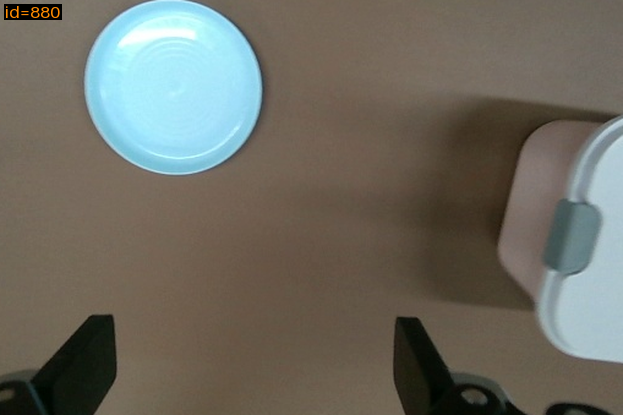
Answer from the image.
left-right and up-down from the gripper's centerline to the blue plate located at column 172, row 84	0.11 m left, then 0.12 m up
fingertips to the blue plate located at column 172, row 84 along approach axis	0.36 m
